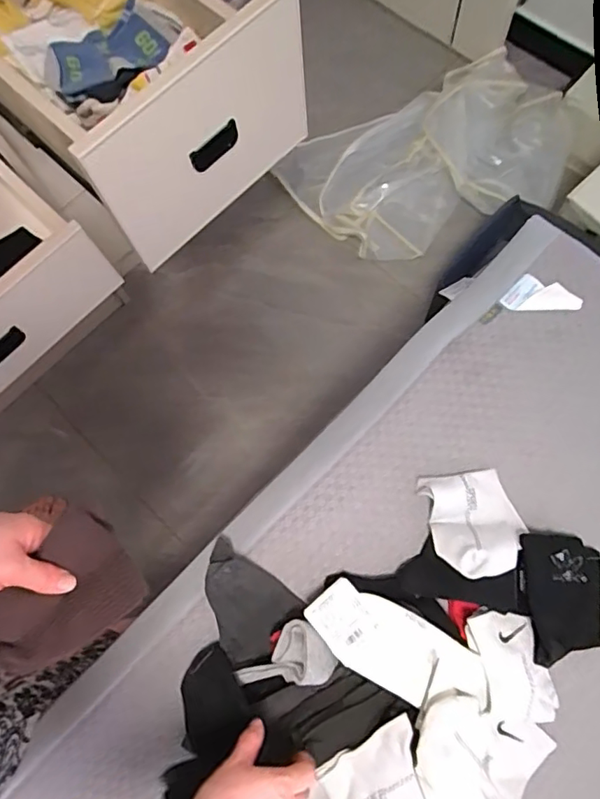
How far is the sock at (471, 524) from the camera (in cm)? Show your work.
Opposite edges: (428, 527), (526, 527)
True size ≈ 11.7 cm
Size in the image = 526 − 428 = 98 px
Focal length ≈ 530 px
Distance from the camera = focal length × true size ÷ size in the image = 530 × 11.7 ÷ 98 = 63.3 cm
